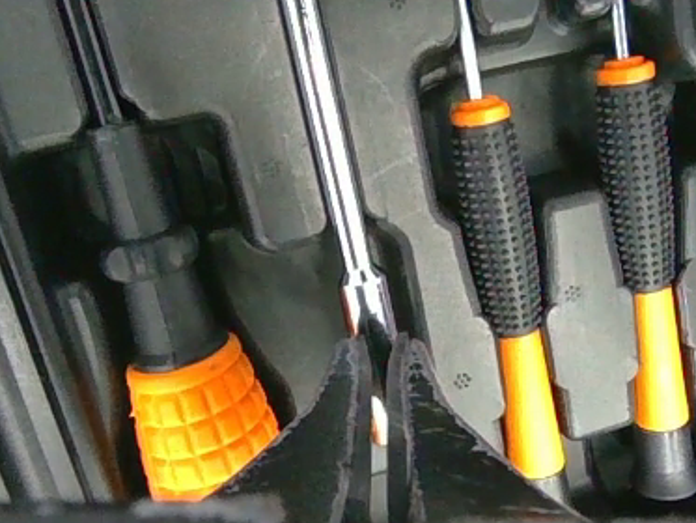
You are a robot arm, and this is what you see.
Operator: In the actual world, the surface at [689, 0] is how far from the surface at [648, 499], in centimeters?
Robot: ~10.8 centimeters
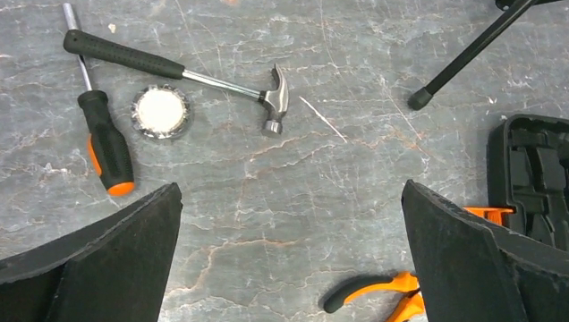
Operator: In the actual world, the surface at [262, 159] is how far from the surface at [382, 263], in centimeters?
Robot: ~15.6 centimeters
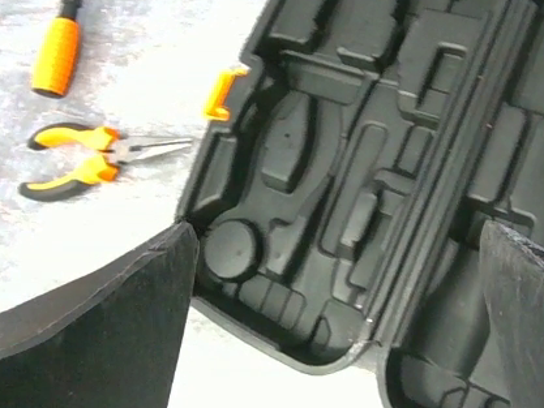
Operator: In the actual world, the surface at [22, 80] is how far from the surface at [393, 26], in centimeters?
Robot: ~35.1 centimeters
